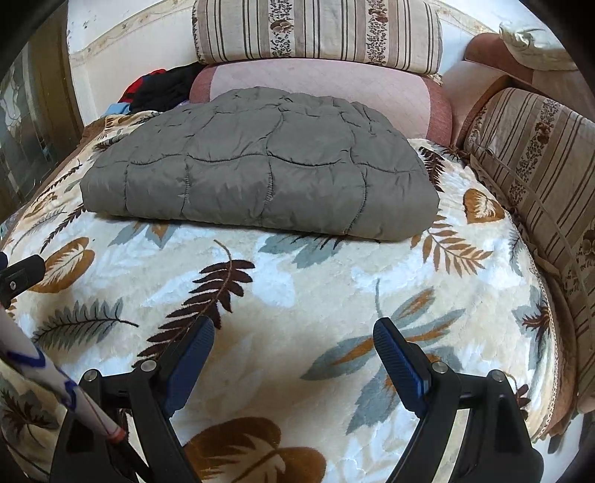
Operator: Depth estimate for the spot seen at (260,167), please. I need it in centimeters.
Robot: Roughly 22.5 centimeters from the viewpoint.
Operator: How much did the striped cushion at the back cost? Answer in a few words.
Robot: Can't tell from the photo.
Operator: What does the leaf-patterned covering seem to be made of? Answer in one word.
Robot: Fabric
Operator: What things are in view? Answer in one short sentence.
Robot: A folded grey quilted item, a leaf-patterned cover, several cushions, some dark and red cloth, and a gripper are in view.
